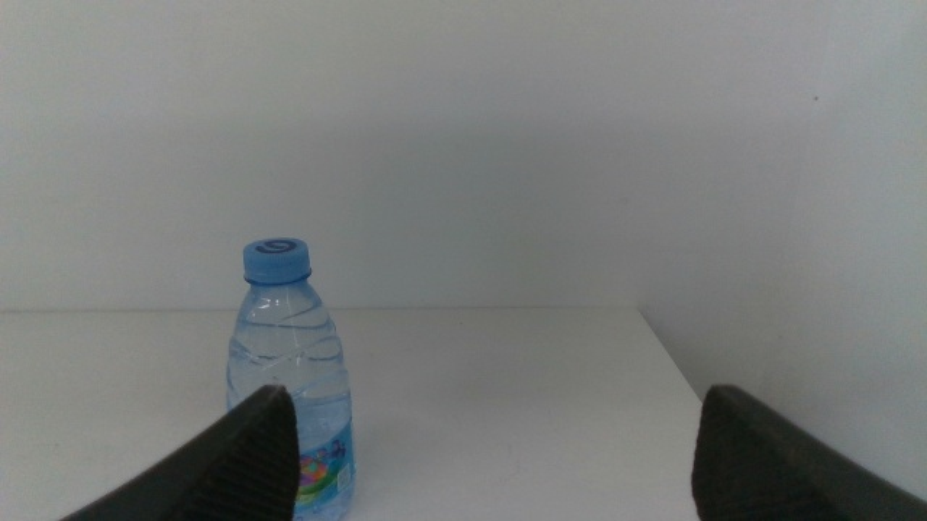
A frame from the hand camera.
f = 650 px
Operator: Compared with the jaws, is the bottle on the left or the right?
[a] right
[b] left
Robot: b
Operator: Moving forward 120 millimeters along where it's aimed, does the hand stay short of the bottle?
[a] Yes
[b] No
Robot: a
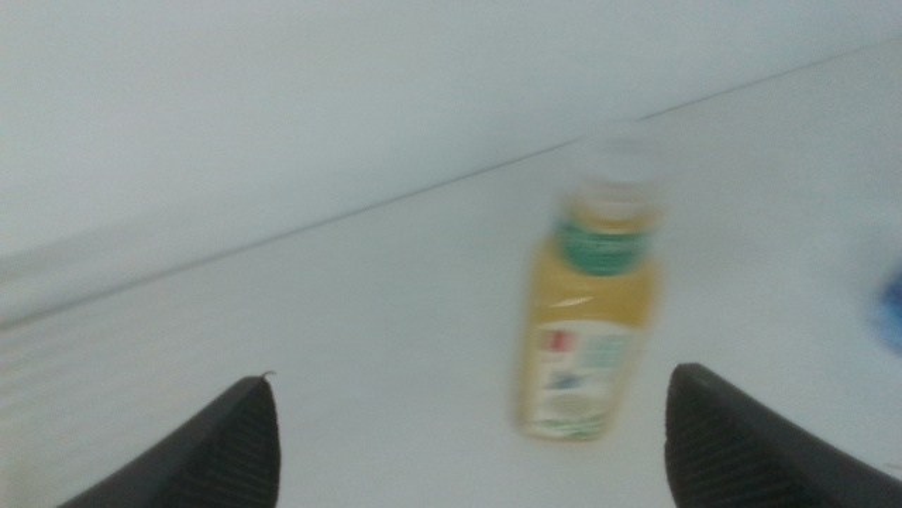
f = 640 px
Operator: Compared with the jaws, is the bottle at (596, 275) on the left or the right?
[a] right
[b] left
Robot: a
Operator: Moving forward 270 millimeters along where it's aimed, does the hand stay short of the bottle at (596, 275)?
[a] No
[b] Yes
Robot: a
